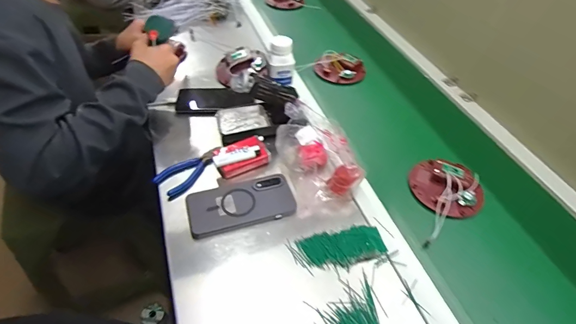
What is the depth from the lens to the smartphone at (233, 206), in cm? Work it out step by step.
Opposite edges: (188, 218), (292, 191)
Physical span across the view ≈ 17.1 cm
Span in the image = √((292 − 188)² + (218 − 191)²) = 107 px
Focal length ≈ 350 px
Distance from the camera = focal length × physical span / span in the image = 350 × 17.1 / 107 = 55.9 cm
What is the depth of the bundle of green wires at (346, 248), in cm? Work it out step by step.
Opposite edges: (303, 255), (382, 239)
Physical span across the view ≈ 11.8 cm
Span in the image = √((382 − 303)² + (255 − 239)²) = 81 px
Distance from the camera = focal length × physical span / span in the image = 350 × 11.8 / 81 = 51.0 cm
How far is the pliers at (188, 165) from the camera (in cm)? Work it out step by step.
Opposite edges: (153, 182), (219, 147)
Physical span across the view ≈ 12.8 cm
Span in the image = √((219 − 153)² + (182 − 147)²) = 75 px
Distance from the camera = focal length × physical span / span in the image = 350 × 12.8 / 75 = 59.7 cm
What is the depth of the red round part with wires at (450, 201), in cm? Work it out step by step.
Opposite edges: (426, 160), (426, 248)
Physical span across the view ≈ 14.7 cm
Span in the image = 248 − 160 = 88 px
Distance from the camera = focal length × physical span / span in the image = 350 × 14.7 / 88 = 58.5 cm
